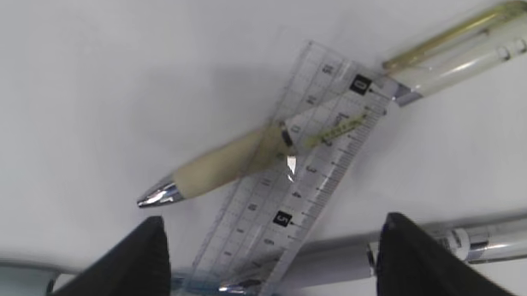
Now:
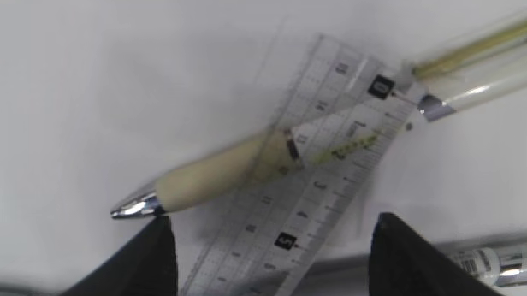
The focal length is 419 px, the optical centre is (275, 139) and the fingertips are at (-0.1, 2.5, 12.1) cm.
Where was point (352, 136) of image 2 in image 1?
[337, 126]
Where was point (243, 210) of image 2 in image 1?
[246, 191]
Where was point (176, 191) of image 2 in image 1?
[191, 179]
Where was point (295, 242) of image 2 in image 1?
[291, 220]
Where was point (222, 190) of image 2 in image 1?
[228, 176]
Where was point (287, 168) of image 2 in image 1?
[283, 154]
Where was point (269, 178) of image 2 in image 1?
[268, 163]
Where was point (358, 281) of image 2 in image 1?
[351, 256]
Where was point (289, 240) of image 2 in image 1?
[285, 218]
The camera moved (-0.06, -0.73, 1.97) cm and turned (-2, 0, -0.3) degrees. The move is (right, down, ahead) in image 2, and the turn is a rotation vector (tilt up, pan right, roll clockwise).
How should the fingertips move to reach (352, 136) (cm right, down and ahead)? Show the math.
In image 1: (337, 126)
Lens distortion: small
Corrected for the turn = (337, 126) rotated by (2, 0, 0.3) degrees = (337, 112)
Disparity in y = 112 - 136 = -24 px
Pixels from centre = 112 - 139 = -27 px
Depth = (focal length × move down - pixels from centre × move ahead) / disparity = (419 × (-0.73) - (-27) × 1.97) / (-24) = (-305.87 - (-53.19)) / (-24) = -252.68 / (-24) = 10.5 cm
Right of the camera = (x - centre x) × depth / focal length = (352 - 275) × 10.5 / 419 = 1.9 cm
Down from the camera = (y - centre y) × depth / focal length = (136 - 139) × 10.5 / 419 = -0.1 cm
Offset = (right, down, depth) - fingertips = (1.9, -0.1, 10.5) - (-0.1, 2.5, 12.1) = (2.0, -2.6, -1.6) cm
Between the fingers? no
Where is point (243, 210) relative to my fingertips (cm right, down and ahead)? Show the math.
In image 1: (246, 191)
Lens distortion: small
Corrected for the turn = (246, 191) rotated by (2, 0, 0.3) degrees = (246, 176)
Disparity in y = 176 - 210 = -34 px
Pixels from centre = 176 - 139 = 37 px
Depth = (focal length × move down - pixels from centre × move ahead) / disparity = (419 × (-0.73) - 37 × 1.97) / (-34) = (-305.87 - 72.89) / (-34) = -378.76 / (-34) = 11.1 cm
Right of the camera = (x - centre x) × depth / focal length = (243 - 275) × 11.1 / 419 = -0.8 cm
Down from the camera = (y - centre y) × depth / focal length = (210 - 139) × 11.1 / 419 = 1.9 cm
Offset = (right, down, depth) - fingertips = (-0.8, 1.9, 11.1) - (-0.1, 2.5, 12.1) = (-0.7, -0.6, -1.0) cm
Between the fingers? maybe
